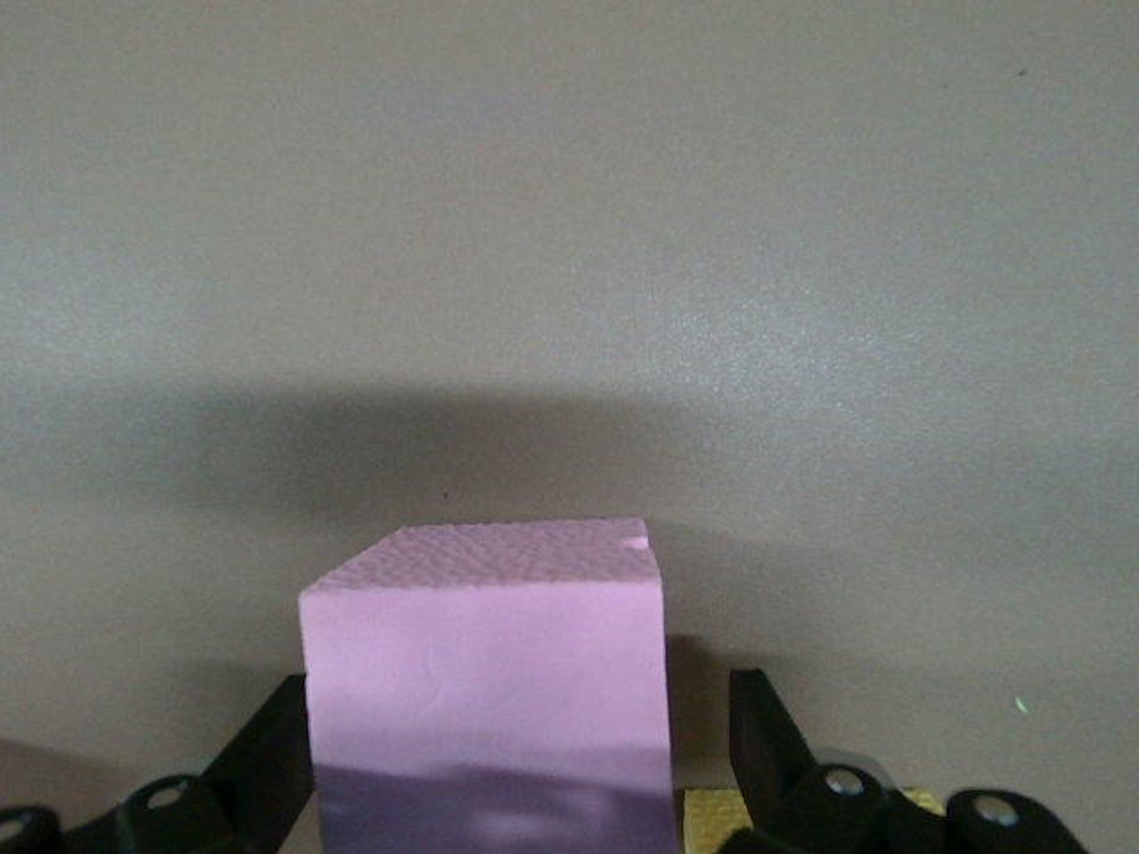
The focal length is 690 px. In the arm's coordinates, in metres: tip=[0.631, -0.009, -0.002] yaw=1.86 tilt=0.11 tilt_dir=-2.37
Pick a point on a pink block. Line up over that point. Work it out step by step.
Pink block: at (484, 676)
Spot straight below the gripper: (527, 680)
Error right in the picture: about 0.000 m
Error up in the picture: about 0.023 m
Picture right, in the arm's axes = (cos(yaw), sin(yaw)) = (cos(1.86), sin(1.86)) = (-0.285, 0.958)
Picture up, in the arm's axes = (-sin(yaw), cos(yaw)) = (-0.958, -0.285)
Move = error right * picture right + error up * picture up = 0.000 * (-0.285, 0.958) + 0.023 * (-0.958, -0.285) = (-0.022, -0.007) m
Goal = tip + move = (0.631, -0.009) + (-0.022, -0.007) = (0.609, -0.016) m
Distance to move = sqrt((-0.022)^2 + (-0.007)^2) = 0.023 m
Lined up before moving (within 0.02 m)? 0.023 >= 0.02, so no
